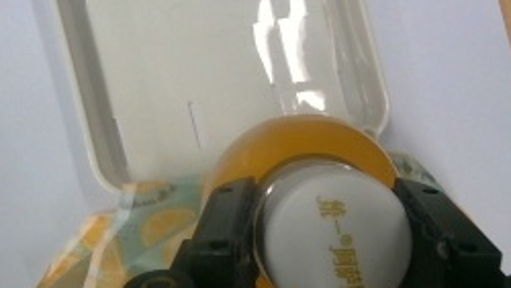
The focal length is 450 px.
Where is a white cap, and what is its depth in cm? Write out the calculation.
Location: (336, 240)
Endpoints: (260, 240), (409, 240)
Apparent size = 409 - 260 = 149 px
Real size ≈ 3.0 cm
Depth = focal length × real size / apparent size = 450 × 3.0 / 149 = 9.1 cm
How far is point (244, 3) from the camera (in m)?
0.33
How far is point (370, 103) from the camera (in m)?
0.33
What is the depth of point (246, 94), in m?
0.33
